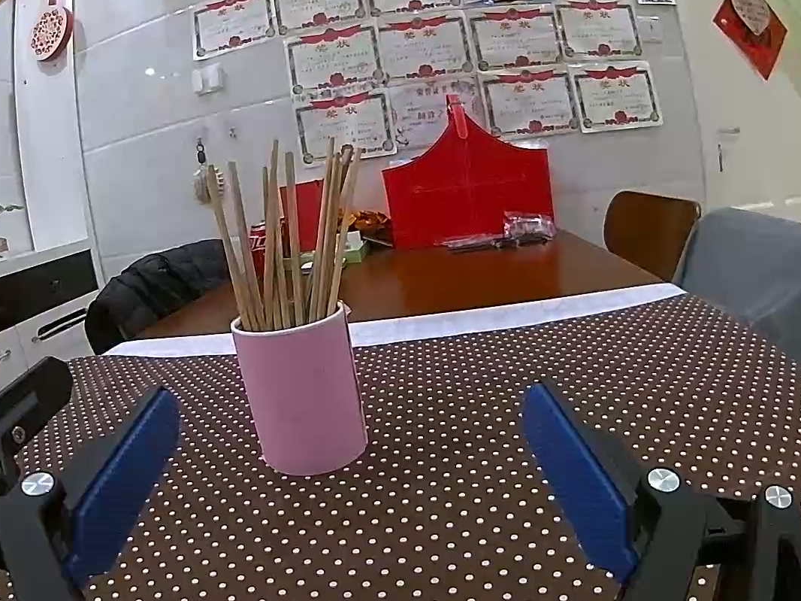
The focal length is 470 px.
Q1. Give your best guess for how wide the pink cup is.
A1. roughly 75 millimetres

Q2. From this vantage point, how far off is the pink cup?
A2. It's roughly 288 millimetres from the lens.

